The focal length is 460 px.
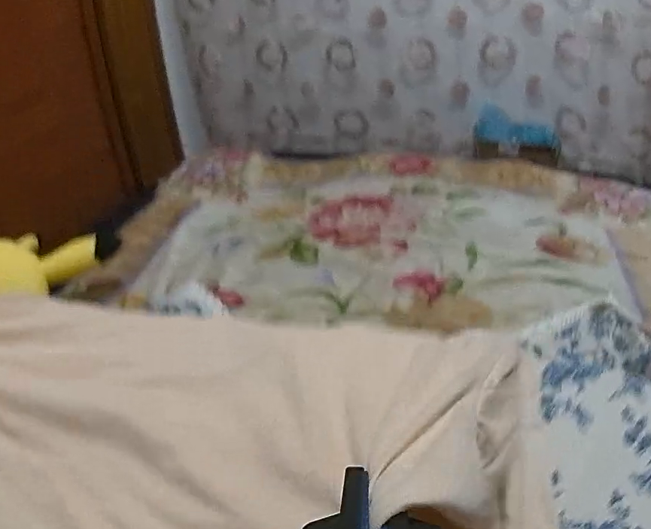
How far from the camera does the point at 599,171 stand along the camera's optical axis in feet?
5.38

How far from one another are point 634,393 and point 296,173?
1195mm

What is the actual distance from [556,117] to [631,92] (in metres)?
0.34

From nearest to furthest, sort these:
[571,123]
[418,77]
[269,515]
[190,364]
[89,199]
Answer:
[269,515] < [190,364] < [89,199] < [571,123] < [418,77]

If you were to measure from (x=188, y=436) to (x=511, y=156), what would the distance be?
1617 mm

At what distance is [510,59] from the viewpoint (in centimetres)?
162.3

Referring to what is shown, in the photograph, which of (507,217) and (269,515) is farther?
(507,217)

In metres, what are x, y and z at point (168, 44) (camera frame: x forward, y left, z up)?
(2.022, 0.776, 1.115)

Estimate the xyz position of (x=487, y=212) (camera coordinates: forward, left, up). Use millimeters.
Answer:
(1019, -364, 129)

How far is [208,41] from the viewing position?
1977 millimetres

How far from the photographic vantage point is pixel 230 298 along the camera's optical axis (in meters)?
0.80

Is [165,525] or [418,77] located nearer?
[165,525]

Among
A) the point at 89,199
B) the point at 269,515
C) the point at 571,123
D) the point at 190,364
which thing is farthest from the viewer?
the point at 571,123

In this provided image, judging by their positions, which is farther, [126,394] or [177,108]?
[177,108]

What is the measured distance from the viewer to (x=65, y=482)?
19.9 centimetres

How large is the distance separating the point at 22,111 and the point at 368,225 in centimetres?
89.7

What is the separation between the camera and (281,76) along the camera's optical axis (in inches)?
77.89

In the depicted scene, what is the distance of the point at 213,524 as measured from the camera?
0.17 m

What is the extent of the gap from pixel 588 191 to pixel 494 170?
0.857 feet

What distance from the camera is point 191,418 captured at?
0.23 meters

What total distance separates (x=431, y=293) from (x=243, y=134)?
5.532 feet

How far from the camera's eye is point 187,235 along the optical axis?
41.50 inches

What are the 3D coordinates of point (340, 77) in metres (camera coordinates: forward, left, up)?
(1.901, -0.050, 0.814)
